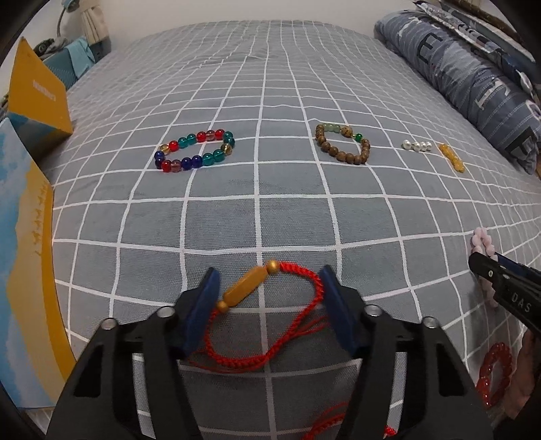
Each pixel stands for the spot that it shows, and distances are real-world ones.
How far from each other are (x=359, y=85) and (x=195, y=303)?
1.395ft

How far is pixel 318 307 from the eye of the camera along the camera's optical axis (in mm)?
103

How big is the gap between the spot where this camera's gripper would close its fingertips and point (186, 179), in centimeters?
9.3

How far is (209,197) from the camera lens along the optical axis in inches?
5.40

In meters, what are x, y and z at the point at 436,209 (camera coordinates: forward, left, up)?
(0.143, -0.151, 0.012)

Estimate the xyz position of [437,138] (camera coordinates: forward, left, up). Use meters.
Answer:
(0.219, -0.254, 0.127)

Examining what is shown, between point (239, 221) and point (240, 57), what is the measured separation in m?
0.46

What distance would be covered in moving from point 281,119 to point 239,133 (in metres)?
0.05

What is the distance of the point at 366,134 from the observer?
0.19 metres

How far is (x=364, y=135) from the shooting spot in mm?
193

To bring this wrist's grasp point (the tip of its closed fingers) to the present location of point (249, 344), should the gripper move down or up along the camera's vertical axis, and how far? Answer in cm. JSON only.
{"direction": "down", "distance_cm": 2.7}

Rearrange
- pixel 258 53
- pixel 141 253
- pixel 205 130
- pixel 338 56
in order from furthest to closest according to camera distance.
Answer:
pixel 338 56, pixel 258 53, pixel 205 130, pixel 141 253

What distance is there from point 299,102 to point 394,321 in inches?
9.84

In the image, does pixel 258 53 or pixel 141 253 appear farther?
pixel 258 53

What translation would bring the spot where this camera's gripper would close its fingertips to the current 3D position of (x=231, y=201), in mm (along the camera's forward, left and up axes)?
(5, 25, 48)

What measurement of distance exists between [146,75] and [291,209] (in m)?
0.52

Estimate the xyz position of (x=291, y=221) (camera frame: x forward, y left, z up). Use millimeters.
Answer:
(129, -14, 1)

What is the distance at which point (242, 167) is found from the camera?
0.15 meters

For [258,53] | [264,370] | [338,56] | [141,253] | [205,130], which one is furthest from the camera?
[338,56]

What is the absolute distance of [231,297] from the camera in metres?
0.10

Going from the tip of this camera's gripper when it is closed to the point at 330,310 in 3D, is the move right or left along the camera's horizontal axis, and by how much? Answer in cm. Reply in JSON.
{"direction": "right", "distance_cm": 3.0}

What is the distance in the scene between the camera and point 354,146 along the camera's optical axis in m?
0.18

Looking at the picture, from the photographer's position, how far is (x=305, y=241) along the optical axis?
0.12 meters

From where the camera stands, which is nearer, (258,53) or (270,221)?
(270,221)

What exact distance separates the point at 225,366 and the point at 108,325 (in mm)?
60

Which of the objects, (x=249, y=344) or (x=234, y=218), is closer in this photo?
(x=249, y=344)

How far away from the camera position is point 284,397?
7.7 centimetres
